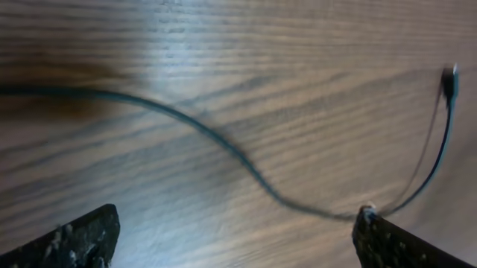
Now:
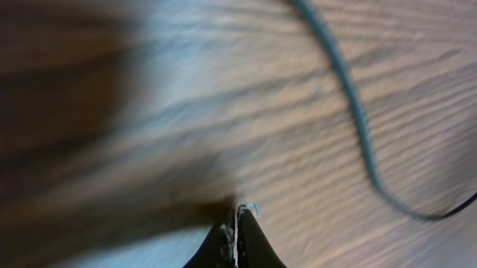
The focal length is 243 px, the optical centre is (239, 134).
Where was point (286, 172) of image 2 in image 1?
[187, 167]
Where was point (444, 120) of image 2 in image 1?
[353, 129]
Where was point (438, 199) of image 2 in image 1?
[370, 198]
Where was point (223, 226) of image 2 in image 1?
on the gripper
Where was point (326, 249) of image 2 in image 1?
[241, 231]
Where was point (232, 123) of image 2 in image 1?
[135, 133]
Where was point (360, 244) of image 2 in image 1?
[280, 231]
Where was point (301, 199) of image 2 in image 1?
[206, 188]
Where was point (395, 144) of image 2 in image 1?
[297, 148]
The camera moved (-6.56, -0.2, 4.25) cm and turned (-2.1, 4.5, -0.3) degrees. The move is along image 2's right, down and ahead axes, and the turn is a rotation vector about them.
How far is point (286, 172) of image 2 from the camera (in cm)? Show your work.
Match in image 1: (187, 167)
Lens distortion: small
Without the rotation = (187, 167) rotated by (2.1, -4.5, 0.3) degrees = (167, 158)
Disparity in x = 167 - 286 = -119 px
Pixels from centre = 167 - 239 = -72 px
Depth = (focal length * move right - pixels from centre * move ahead) / disparity = (243 * (-6.56) - (-72) * 4.25) / (-119) = (-1594.08 - (-306)) / (-119) = -1288.08 / (-119) = 10.8 cm
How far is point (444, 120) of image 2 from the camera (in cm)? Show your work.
Match in image 1: (353, 129)
Lens distortion: small
Without the rotation = (353, 129) rotated by (2.1, -4.5, 0.3) degrees = (331, 121)
Disparity in x = 331 - 444 = -113 px
Pixels from centre = 331 - 239 = 92 px
Depth = (focal length * move right - pixels from centre * move ahead) / disparity = (243 * (-6.56) - 92 * 4.25) / (-113) = (-1594.08 - 391) / (-113) = -1985.08 / (-113) = 17.6 cm
